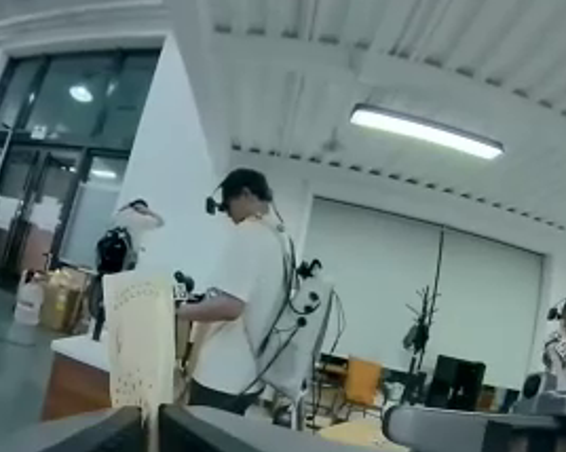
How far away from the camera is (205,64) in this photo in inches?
89.58

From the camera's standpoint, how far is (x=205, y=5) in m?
1.877

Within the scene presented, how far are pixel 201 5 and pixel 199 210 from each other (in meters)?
2.630

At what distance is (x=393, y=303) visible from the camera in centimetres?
428.3

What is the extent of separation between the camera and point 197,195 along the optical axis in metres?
4.095

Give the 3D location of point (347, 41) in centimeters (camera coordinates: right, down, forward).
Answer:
(52.6, -129.3, 226.3)

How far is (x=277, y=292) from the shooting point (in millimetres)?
1174

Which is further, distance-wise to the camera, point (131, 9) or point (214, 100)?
point (131, 9)

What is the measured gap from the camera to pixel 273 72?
104.91 inches

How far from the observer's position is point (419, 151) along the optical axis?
3.617 meters

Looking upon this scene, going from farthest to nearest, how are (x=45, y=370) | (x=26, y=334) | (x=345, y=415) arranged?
(x=345, y=415) → (x=26, y=334) → (x=45, y=370)

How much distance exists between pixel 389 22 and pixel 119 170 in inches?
160.69

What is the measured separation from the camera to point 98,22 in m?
4.536

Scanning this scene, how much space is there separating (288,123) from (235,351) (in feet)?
9.205

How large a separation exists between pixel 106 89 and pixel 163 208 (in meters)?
2.771

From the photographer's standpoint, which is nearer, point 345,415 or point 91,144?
point 345,415

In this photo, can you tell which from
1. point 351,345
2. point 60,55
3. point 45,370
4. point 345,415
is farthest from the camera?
point 60,55

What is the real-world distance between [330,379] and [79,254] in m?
3.857

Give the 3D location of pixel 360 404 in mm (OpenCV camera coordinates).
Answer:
(978, 1953, 3511)

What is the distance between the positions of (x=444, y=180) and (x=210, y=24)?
131.90 inches

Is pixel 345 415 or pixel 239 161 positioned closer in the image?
pixel 345 415

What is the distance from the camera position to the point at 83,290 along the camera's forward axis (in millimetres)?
3120

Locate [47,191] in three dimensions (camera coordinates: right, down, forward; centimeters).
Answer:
(-374.2, -65.3, 422.3)
